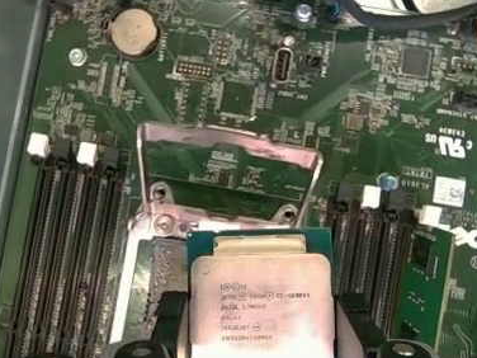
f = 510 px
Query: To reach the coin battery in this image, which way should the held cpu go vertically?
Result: up
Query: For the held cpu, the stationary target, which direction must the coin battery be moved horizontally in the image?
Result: right
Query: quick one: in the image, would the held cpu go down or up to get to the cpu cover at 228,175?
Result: up
